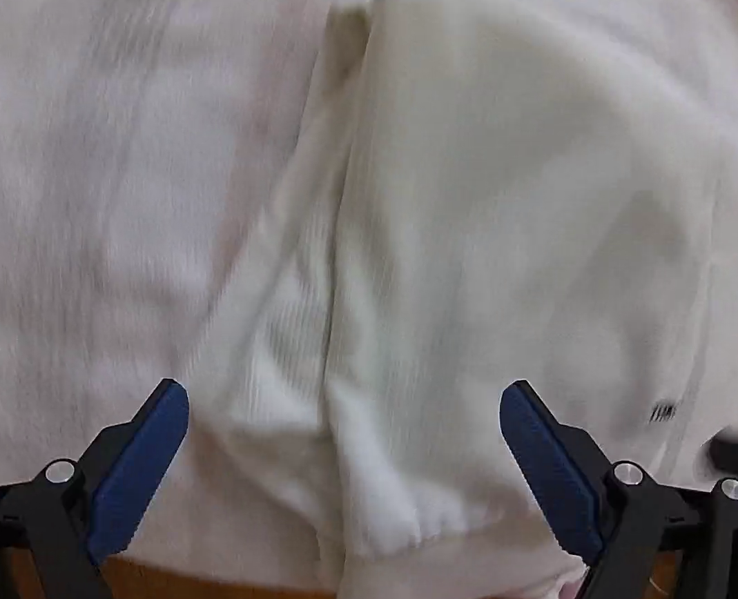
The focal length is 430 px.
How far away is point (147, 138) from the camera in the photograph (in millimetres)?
167

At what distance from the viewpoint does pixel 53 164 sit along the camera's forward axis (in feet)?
0.52

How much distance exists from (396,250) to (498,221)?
0.05 m

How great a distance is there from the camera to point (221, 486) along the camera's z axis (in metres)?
0.17

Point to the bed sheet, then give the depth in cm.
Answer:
[34,136], 15.5 cm

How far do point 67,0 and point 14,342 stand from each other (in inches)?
7.66

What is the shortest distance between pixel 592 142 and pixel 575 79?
0.099ft

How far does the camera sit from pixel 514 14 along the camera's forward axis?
149 millimetres

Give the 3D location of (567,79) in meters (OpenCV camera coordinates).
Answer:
(0.091, -0.097, 0.157)

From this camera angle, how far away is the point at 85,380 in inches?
6.34

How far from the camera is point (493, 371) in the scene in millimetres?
175

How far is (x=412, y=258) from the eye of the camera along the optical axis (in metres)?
0.16

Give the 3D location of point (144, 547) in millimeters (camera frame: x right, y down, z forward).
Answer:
(-110, 128, 165)

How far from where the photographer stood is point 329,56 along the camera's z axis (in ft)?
0.57

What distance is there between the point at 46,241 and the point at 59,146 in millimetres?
49

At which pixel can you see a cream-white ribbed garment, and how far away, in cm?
(482,212), 16.7 cm
